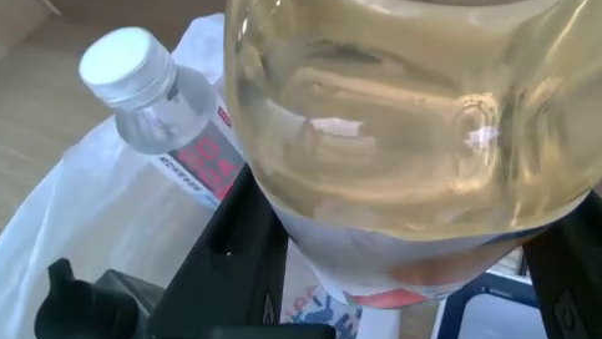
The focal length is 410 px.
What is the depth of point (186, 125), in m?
0.215
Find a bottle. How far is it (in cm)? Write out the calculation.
Pixel: (161, 96)
Endpoints: (135, 149), (197, 72)
Span in pixels = √((197 − 135)² + (149 − 72)²) = 99 px
True span ≈ 5.2 cm
Distance = focal length × true span / span in pixels = 410 × 5.2 / 99 = 21.5 cm
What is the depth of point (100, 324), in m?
0.200
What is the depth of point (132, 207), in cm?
32.7
